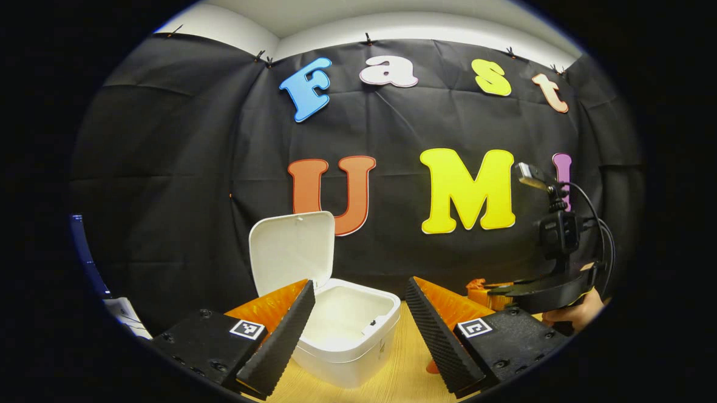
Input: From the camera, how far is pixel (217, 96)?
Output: 22.6 inches.
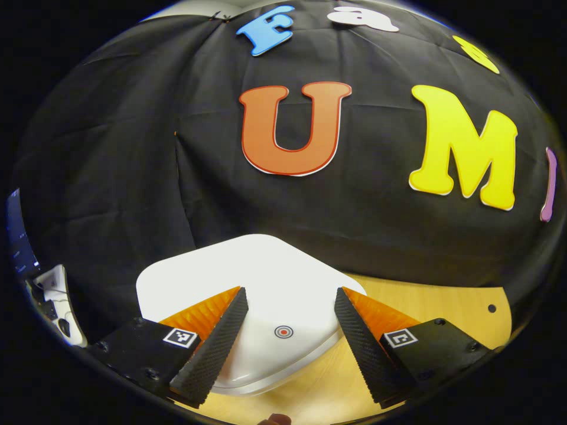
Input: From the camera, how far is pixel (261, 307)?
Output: 5.6 inches.
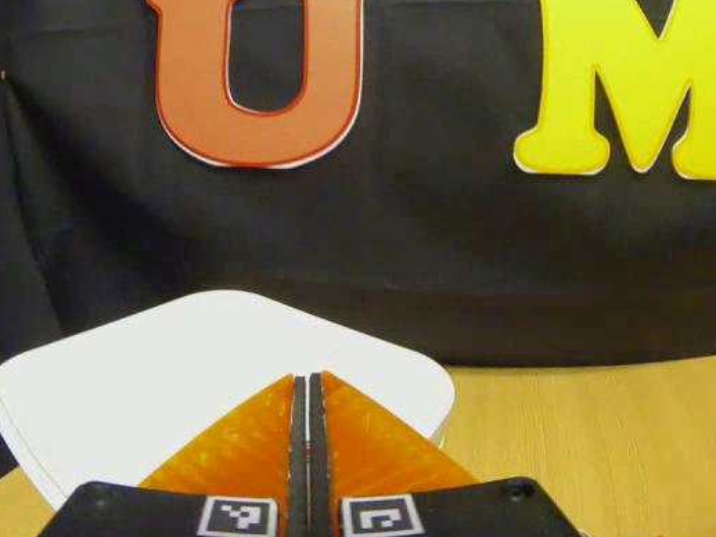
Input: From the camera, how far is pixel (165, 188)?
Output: 23.0 inches.
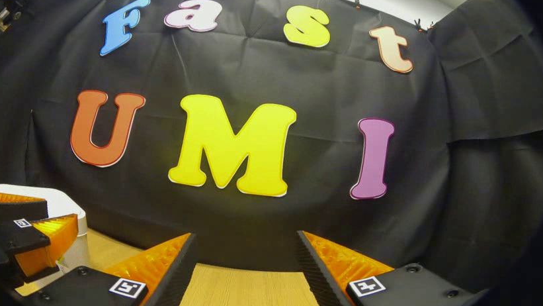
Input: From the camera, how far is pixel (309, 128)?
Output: 27.7 inches.
